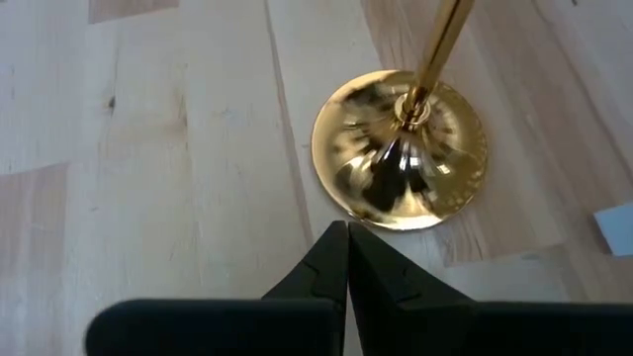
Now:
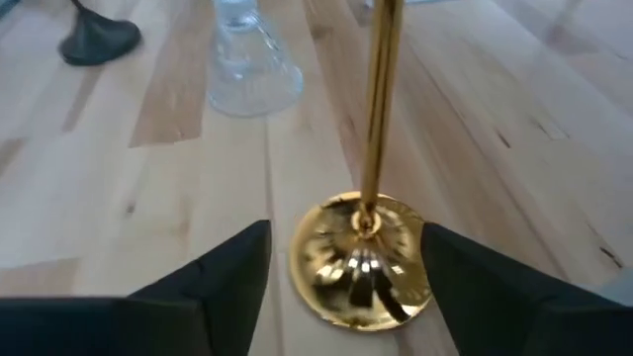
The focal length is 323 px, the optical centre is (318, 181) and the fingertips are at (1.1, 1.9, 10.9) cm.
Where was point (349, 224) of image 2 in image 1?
[391, 111]
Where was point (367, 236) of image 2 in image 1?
[410, 127]
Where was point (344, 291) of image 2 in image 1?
[376, 185]
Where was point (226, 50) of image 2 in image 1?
out of view
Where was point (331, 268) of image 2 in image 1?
[363, 159]
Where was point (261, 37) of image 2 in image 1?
out of view
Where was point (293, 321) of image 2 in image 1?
[317, 214]
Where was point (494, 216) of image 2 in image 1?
[549, 96]
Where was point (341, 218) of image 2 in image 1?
[379, 105]
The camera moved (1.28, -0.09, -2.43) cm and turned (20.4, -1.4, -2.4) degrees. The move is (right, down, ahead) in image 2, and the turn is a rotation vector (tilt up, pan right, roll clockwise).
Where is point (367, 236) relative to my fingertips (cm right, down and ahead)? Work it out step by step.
Match in image 1: (410, 127)
Lens distortion: small
Without the rotation = (410, 127) rotated by (-20.4, 1.4, 2.4) degrees = (419, 247)
Shift in x = 419 − 367 = 52 px
Pixels from centre = 419 − 318 = 101 px
Depth = (focal length × move right − pixels from centre × move ahead) / shift = (323 × 1.28 − 101 × (-2.43)) / 52 = (413.44 − (-245.43)) / 52 = 658.87 / 52 = 12.7 cm
Right of the camera = (x − centre x) × depth / focal length = (367 − 318) × 12.7 / 323 = 1.9 cm
Down from the camera = (y − centre y) × depth / focal length = (236 − 181) × 12.7 / 323 = 2.2 cm
Offset = (right, down, depth) − fingertips = (1.9, 2.2, 12.7) − (1.1, 1.9, 10.9) = (0.8, 0.3, 1.8) cm
If I closed now, would that point be between the fingertips? no
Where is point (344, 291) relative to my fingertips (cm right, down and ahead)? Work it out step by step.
Match in image 1: (376, 185)
Lens distortion: small
Without the rotation = (376, 185) rotated by (-20.4, 1.4, 2.4) degrees = (386, 309)
Shift in x = 386 − 344 = 42 px
Pixels from centre = 386 − 318 = 68 px
Depth = (focal length × move right − pixels from centre × move ahead) / shift = (323 × 1.28 − 68 × (-2.43)) / 42 = (413.44 − (-165.24)) / 42 = 578.68 / 42 = 13.8 cm
Right of the camera = (x − centre x) × depth / focal length = (344 − 318) × 13.8 / 323 = 1.1 cm
Down from the camera = (y − centre y) × depth / focal length = (291 − 181) × 13.8 / 323 = 4.7 cm
Offset = (right, down, depth) − fingertips = (1.1, 4.7, 13.8) − (1.1, 1.9, 10.9) = (0.0, 2.8, 2.9) cm
If I closed now, would that point be between the fingertips? no
